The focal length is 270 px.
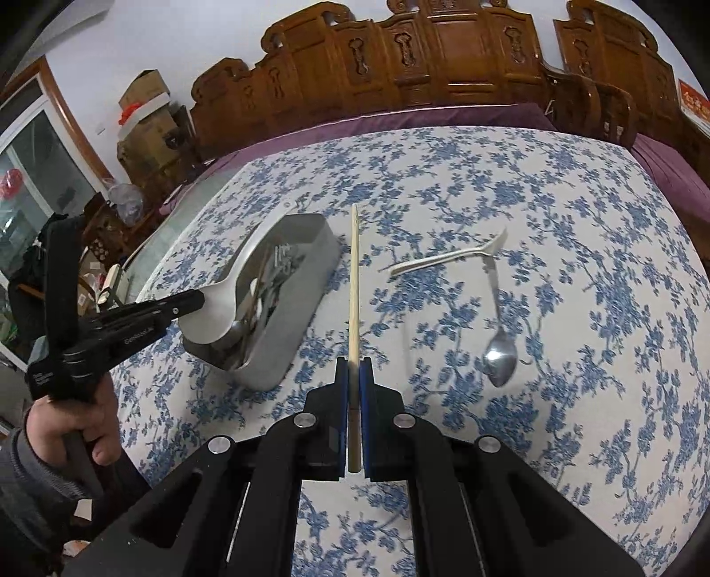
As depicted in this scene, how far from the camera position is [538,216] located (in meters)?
0.28

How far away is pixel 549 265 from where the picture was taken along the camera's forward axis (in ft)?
0.78

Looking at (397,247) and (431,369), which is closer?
(431,369)

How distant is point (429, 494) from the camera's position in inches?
1.99

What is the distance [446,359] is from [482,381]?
0.123 feet

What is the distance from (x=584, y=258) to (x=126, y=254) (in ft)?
6.08

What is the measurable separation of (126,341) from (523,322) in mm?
312

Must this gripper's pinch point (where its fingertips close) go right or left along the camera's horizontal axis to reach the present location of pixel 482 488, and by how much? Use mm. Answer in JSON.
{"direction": "right", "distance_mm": 33}

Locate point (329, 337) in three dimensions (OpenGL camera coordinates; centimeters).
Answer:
(-2.4, -3.8, -27.4)

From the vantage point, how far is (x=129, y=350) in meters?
0.13

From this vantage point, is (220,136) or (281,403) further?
(220,136)

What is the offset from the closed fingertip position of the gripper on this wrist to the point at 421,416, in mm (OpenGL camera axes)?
(54, -57, -71)

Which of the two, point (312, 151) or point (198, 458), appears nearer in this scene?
point (198, 458)

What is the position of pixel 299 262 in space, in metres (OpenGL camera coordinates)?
(-0.071, 0.049, -0.353)

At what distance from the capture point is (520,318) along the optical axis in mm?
218

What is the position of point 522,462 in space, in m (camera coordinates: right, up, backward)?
(0.047, -0.046, -0.055)

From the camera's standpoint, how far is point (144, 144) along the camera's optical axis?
121.8 cm

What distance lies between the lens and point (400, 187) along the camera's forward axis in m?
0.40

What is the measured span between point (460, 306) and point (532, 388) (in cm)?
10.3

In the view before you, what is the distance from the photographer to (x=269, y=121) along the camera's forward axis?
126.3 centimetres

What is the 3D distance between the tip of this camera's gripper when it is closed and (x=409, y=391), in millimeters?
106

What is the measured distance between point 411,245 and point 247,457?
11.30 inches

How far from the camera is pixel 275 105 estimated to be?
118.4 cm

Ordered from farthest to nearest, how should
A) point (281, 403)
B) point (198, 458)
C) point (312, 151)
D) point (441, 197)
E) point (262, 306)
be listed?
1. point (312, 151)
2. point (441, 197)
3. point (262, 306)
4. point (281, 403)
5. point (198, 458)

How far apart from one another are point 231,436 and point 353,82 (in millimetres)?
1377

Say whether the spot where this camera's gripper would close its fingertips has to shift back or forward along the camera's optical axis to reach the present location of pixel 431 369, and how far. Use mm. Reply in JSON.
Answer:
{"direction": "forward", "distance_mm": 92}

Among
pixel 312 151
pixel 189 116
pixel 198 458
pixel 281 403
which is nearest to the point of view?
pixel 198 458
